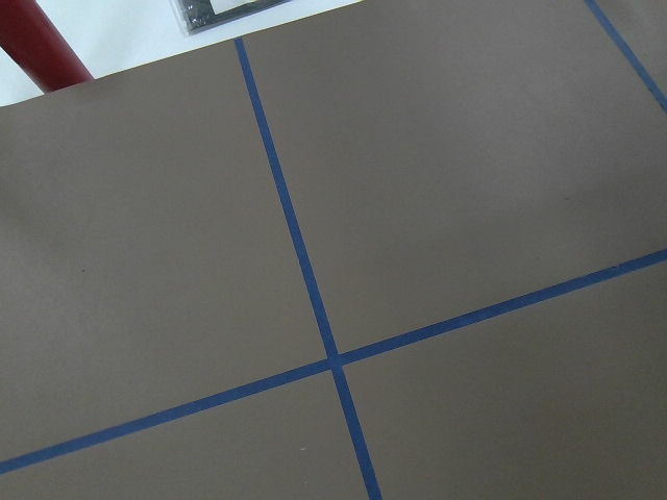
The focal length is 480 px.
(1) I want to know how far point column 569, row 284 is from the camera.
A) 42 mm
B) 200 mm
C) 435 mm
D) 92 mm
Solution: C
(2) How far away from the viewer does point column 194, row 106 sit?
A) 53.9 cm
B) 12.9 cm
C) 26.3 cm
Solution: A
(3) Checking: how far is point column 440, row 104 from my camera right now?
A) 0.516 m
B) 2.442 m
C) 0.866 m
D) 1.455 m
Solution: A
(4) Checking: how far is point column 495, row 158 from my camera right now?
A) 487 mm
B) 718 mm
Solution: A
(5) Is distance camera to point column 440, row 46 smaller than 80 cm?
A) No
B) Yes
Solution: B
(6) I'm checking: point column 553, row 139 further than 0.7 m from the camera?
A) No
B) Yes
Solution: A
